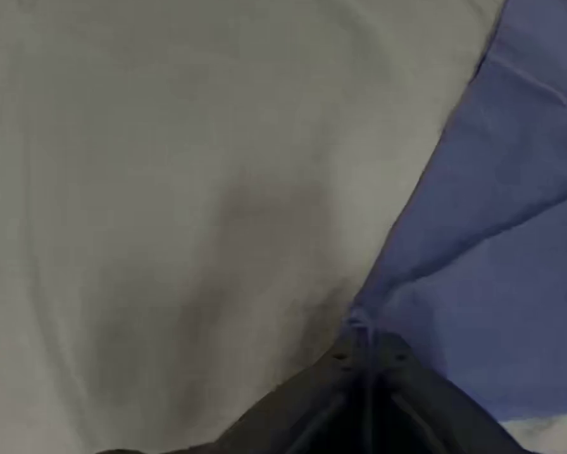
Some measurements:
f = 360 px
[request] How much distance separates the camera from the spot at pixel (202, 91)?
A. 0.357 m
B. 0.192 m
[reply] B.
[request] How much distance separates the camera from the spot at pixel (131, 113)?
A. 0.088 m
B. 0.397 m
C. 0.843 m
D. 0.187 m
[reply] D.
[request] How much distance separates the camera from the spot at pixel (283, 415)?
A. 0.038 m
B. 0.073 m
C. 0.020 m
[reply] B.
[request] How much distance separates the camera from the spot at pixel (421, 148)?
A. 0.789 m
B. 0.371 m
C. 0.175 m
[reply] C.
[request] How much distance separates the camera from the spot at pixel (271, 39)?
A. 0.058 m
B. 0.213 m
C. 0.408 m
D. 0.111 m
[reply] B.
